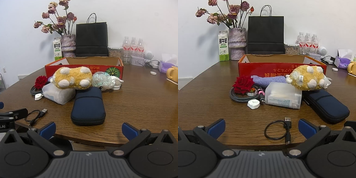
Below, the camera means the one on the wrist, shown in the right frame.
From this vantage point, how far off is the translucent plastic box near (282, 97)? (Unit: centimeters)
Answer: 25.1 cm
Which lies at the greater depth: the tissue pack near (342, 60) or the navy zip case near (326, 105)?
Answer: the tissue pack
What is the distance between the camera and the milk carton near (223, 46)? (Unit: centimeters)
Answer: 77.2 cm
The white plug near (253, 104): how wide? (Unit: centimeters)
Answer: 3.1 cm
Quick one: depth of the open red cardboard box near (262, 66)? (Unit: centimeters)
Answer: 37.6 cm
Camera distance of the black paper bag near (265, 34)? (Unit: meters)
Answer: 0.730 m
